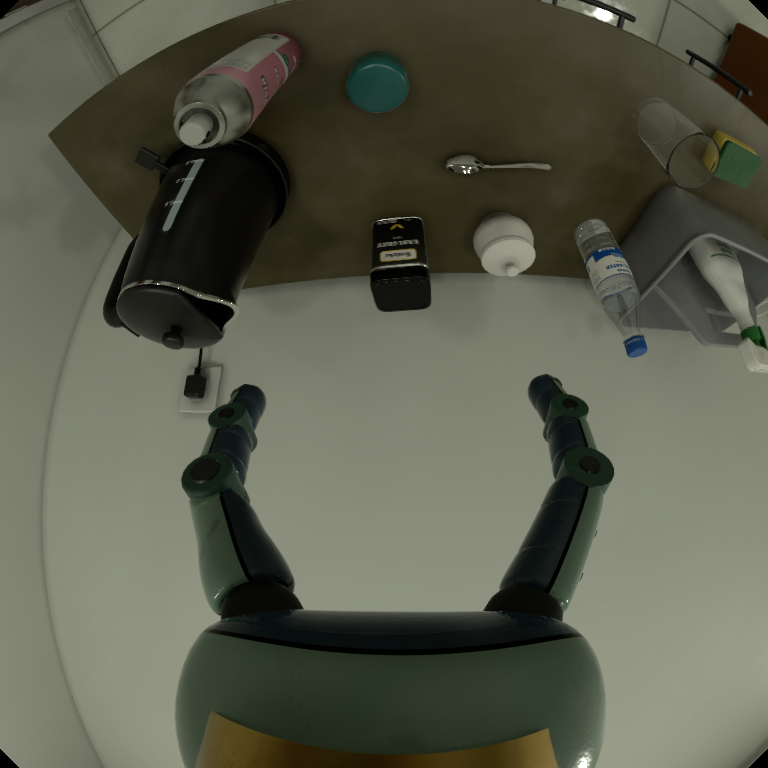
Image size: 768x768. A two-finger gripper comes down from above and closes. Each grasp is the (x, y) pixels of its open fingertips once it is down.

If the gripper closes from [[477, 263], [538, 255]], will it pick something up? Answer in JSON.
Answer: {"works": true}

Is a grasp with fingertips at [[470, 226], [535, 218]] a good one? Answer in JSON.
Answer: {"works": false, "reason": "slips"}

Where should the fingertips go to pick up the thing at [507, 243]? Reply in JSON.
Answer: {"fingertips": [[476, 261], [538, 246]]}

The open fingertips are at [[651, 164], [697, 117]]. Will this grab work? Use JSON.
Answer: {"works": true}

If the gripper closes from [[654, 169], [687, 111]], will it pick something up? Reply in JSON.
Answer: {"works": true}

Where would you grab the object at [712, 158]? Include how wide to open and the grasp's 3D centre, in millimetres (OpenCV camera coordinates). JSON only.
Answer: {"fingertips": [[658, 170], [702, 123]], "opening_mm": 90, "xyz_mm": [322, -257, 166]}

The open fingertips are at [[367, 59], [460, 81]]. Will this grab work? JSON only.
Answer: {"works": false, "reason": "finger_hits_object"}

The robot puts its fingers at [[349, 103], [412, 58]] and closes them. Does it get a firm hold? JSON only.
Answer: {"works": true}

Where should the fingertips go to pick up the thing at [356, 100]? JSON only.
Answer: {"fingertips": [[336, 79], [417, 81]]}

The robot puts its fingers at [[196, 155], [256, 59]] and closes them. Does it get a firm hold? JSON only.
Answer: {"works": true}

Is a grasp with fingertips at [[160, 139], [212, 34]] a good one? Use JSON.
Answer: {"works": false, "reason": "slips"}

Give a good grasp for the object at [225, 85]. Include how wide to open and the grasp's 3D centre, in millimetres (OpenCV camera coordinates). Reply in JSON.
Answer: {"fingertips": [[174, 73], [258, 141]], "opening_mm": 75, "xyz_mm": [-98, -163, 118]}

